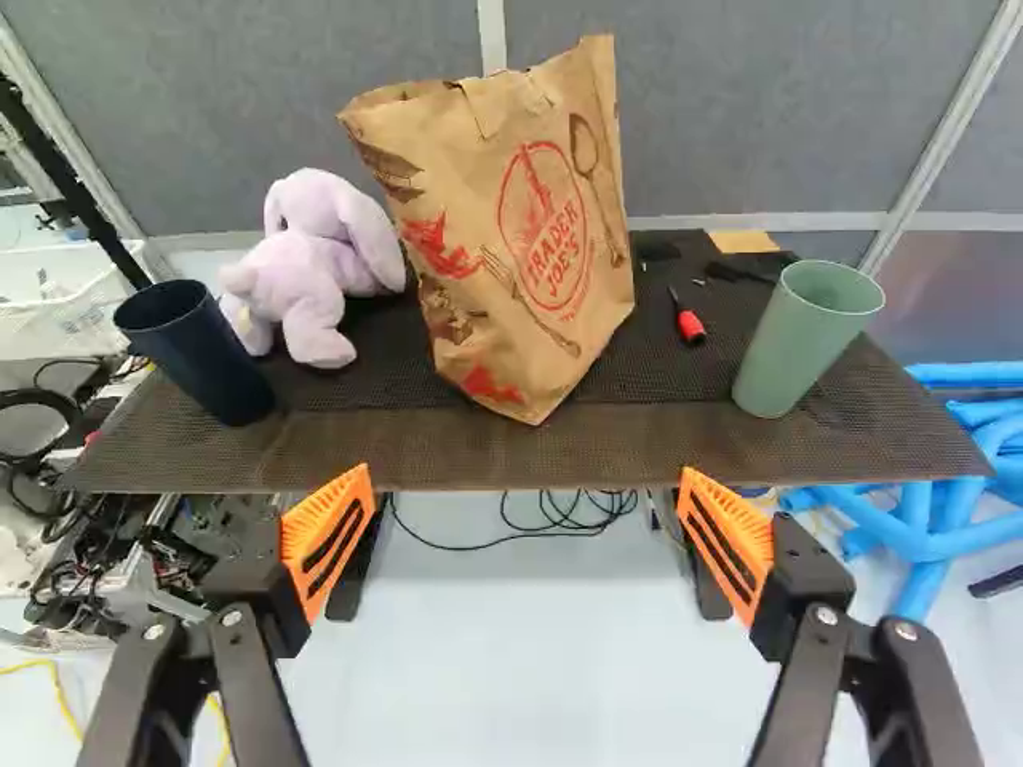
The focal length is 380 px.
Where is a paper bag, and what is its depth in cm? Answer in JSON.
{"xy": [528, 240], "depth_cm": 43.7}
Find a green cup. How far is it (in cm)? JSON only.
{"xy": [800, 353], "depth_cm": 39.2}
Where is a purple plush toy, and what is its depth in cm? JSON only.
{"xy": [307, 272], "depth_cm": 52.6}
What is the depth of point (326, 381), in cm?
55.5
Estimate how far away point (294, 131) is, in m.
0.836
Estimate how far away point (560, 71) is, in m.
0.427
